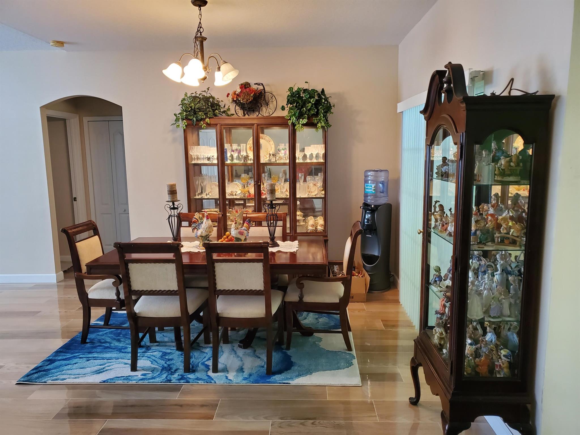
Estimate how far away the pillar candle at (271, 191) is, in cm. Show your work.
Endpoints: (270, 182), (270, 201)
Actual size ≈ 16.0 cm
Size in pixels = 201 - 182 = 19 px
Focal length ≈ 440 px
Depth = focal length · actual size / size in pixels = 440 · 16.0 / 19 = 370.5 cm
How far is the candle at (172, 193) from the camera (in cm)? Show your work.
Endpoints: (172, 182), (173, 202)
Actual size ≈ 16.5 cm
Size in pixels = √((173 - 172)² + (202 - 182)²) = 20 px
Depth = focal length · actual size / size in pixels = 440 · 16.5 / 20 = 363.0 cm
